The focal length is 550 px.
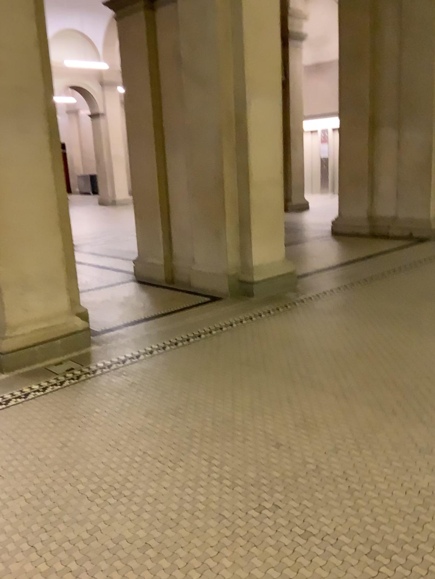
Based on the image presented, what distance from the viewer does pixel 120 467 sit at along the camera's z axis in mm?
2613

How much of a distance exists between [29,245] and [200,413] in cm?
187

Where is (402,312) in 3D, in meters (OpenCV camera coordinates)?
(1.62, 0.20, 4.84)

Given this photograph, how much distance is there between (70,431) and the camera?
2.99 m

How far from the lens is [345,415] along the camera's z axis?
3.01 meters

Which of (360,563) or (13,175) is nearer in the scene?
(360,563)

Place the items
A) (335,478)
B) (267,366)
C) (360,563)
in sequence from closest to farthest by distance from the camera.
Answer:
1. (360,563)
2. (335,478)
3. (267,366)

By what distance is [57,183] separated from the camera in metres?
4.23

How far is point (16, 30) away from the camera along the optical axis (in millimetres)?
3711

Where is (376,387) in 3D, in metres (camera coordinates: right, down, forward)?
(0.96, 0.59, 3.36)

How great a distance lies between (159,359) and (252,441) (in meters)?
1.37

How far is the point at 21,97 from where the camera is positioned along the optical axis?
150 inches

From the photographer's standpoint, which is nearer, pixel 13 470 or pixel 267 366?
pixel 13 470

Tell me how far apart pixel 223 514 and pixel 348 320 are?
9.09 feet

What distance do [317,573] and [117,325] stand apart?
127 inches

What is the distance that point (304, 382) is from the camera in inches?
137

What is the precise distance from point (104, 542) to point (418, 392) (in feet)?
6.63

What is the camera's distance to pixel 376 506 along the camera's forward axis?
224 cm

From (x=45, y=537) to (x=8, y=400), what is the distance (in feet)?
4.79

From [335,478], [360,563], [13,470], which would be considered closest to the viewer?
[360,563]

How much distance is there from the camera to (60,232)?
424 cm

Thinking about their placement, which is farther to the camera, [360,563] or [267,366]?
[267,366]

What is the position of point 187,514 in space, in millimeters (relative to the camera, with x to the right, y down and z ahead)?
(-122, 915, 2247)
